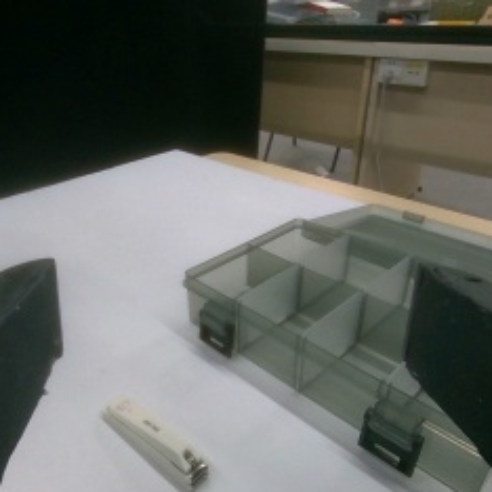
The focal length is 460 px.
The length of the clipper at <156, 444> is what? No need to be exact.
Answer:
Roughly 0.06 metres.
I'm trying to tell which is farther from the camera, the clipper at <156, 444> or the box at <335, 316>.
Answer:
The box.
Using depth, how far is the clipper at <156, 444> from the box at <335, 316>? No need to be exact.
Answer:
Roughly 0.12 metres.
